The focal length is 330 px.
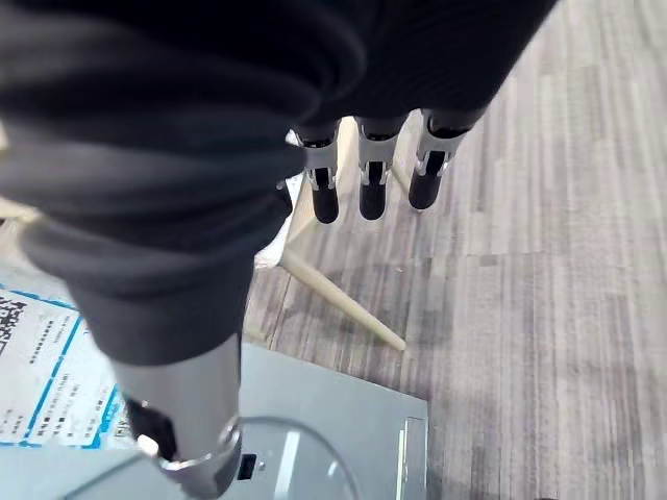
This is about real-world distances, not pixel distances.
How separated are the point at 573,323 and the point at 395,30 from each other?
0.628m

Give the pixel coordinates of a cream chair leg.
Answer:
(344, 308)

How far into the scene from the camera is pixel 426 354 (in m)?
0.630

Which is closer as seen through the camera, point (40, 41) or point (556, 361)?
point (40, 41)

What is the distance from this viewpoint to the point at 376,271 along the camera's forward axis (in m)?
0.784

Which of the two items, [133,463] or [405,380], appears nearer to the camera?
[133,463]

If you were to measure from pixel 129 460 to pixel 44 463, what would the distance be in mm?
40

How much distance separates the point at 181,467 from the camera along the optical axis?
7.7cm

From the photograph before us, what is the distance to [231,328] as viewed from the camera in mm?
67

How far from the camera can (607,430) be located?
0.451 meters

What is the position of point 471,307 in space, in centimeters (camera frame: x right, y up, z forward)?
(29.1, -8.0, 62.3)

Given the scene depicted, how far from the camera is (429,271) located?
704 mm

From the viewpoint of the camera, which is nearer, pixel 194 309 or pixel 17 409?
pixel 194 309

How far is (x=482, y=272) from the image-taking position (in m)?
0.642

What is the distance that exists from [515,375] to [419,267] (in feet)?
0.898

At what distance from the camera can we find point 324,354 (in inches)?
30.19

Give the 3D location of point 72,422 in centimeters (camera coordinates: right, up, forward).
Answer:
(-12.3, -7.8, 16.4)

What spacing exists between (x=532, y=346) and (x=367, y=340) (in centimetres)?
30.2
